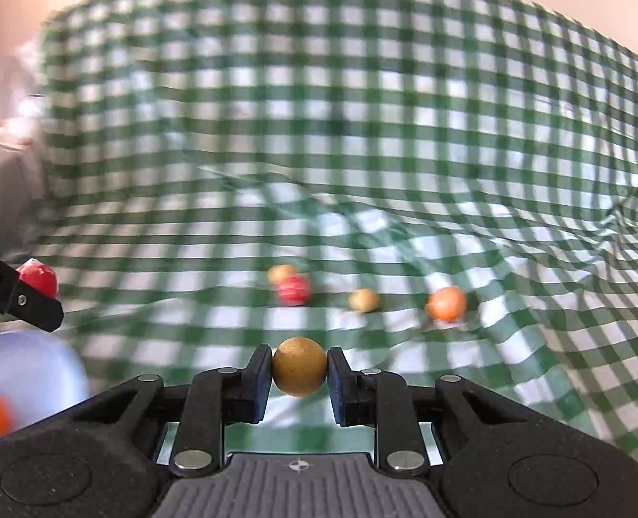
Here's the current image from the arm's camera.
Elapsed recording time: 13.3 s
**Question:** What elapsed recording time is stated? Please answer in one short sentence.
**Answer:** The stated elapsed recording time is 13.3 seconds.

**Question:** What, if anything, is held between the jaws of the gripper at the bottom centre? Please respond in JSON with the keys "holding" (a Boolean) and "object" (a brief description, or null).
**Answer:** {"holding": true, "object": "round brownish-yellow fruit-like item"}

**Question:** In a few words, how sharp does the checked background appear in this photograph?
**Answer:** Somewhat soft and blurred

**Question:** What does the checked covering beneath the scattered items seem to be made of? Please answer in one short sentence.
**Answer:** It seems to be made of thin, crinkled plastic or fabric.

**Question:** How far into the scene is the spot at (403,365), counting from the camera? Roughly is fine. Spell it out.
**Answer:** Three hundred fourteen millimetres

**Question:** What distance separates the orange fruit near (446,303) from the camera? Roughly is fine. Spell it out.
**Answer:** Three hundred sixty-one millimetres

